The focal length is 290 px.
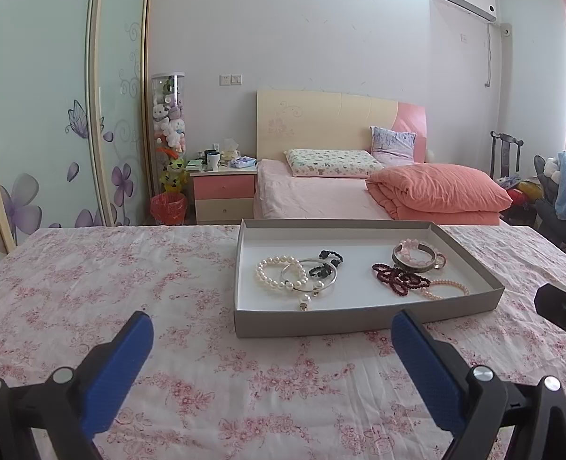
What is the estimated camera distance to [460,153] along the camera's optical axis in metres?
2.505

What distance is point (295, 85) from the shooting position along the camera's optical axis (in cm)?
208.4

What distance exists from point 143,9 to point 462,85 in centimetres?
293.4

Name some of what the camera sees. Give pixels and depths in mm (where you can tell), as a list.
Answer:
- white pearl bracelet (274, 274)
- shallow grey tray (369, 319): 263 mm
- nightstand (223, 195): 2011 mm
- pink pearl strand (446, 290)
- pink bed (320, 199): 1531 mm
- silver bangle (311, 277)

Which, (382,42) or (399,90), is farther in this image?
(399,90)

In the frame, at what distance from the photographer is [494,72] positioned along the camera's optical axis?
215.5 centimetres

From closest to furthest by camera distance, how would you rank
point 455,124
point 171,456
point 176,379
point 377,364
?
point 171,456 → point 176,379 → point 377,364 → point 455,124

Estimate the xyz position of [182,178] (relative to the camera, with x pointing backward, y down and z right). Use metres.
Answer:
(-2.012, -0.382, -0.732)

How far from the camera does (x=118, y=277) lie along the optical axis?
334 millimetres

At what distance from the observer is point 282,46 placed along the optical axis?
76.26 inches

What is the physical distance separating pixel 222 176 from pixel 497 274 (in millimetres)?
1818

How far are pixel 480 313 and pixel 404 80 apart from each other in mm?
2480

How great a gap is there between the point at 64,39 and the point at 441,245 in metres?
1.563

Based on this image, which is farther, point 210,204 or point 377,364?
point 210,204

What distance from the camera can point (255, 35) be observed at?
1.872 metres

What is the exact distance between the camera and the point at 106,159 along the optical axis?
139.6 centimetres

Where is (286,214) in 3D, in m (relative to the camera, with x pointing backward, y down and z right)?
(-1.326, -0.071, 0.015)

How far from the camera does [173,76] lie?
5.813 feet
